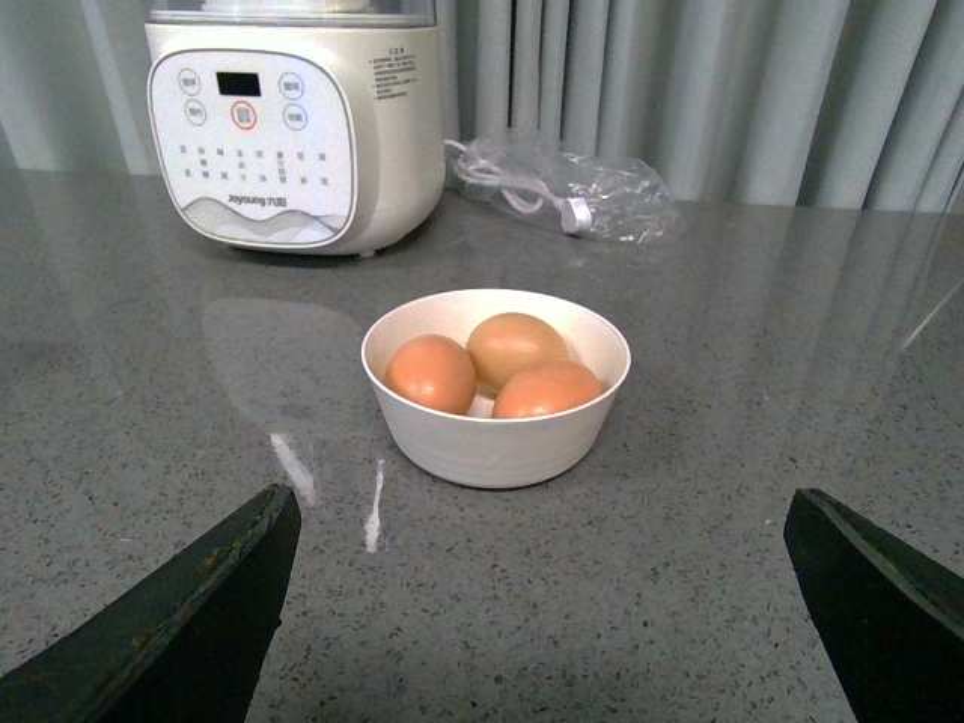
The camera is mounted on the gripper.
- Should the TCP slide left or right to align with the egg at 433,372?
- Left.
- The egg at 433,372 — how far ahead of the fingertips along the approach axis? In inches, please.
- 5.9 inches.
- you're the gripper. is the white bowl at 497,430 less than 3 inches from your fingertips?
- No.
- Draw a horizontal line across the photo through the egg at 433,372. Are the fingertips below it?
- Yes.
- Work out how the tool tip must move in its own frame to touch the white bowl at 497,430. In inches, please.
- Left: 0.1 inches, down: 2.4 inches and forward: 4.1 inches.
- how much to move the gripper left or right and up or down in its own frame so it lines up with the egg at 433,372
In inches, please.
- Left: 1.2 inches and down: 2.4 inches.
